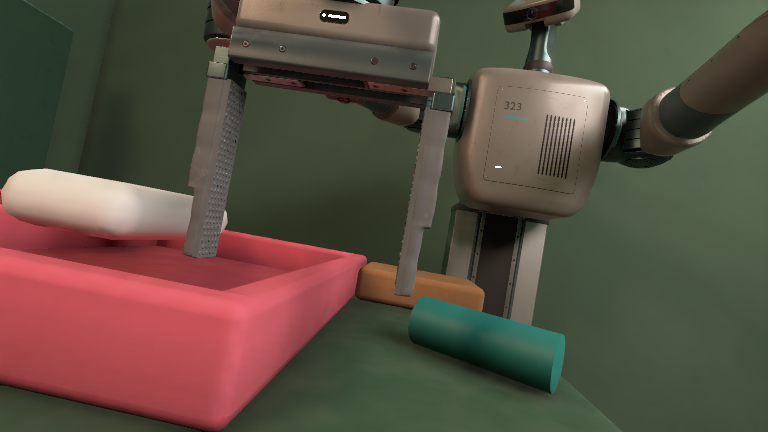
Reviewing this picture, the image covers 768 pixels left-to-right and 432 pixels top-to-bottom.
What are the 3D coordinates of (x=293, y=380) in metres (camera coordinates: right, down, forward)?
(-0.058, 0.106, 0.242)

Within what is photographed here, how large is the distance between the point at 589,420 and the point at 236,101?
33.1cm

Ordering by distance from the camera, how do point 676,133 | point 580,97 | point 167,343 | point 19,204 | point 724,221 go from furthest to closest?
point 724,221
point 580,97
point 676,133
point 19,204
point 167,343

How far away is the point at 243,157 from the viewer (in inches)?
57.24

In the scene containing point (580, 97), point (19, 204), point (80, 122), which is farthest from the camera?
point (80, 122)

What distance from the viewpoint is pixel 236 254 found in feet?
2.149

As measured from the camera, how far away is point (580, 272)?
1342mm

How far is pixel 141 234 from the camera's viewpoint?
29.8 centimetres

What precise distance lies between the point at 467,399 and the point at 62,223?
1.047 feet

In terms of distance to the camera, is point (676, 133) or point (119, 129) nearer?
point (676, 133)

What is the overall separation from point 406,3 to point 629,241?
1.209m

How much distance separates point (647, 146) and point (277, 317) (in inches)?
31.68

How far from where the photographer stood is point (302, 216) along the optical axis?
1.424 meters

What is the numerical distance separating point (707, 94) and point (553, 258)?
2.775 ft

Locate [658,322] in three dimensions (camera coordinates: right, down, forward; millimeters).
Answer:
(961, 373, 1314)

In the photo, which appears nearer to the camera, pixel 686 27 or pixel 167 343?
pixel 167 343

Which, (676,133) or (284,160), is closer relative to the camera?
(676,133)

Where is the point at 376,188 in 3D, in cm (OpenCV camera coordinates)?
(-2.8, -10.3, 141.1)

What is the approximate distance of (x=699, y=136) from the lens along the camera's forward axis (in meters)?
0.674

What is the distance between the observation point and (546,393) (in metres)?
0.302

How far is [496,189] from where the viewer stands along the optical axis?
77.6 cm

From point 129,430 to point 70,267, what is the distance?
8.3 centimetres

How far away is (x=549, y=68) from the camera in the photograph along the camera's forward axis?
0.833 metres
